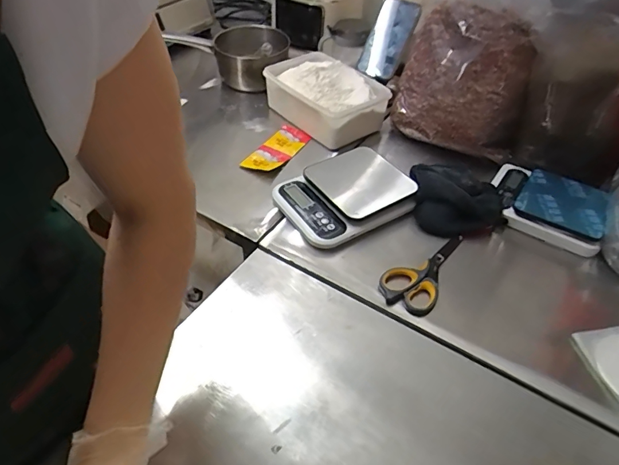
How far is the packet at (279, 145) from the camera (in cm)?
79.9
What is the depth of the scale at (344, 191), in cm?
69.6
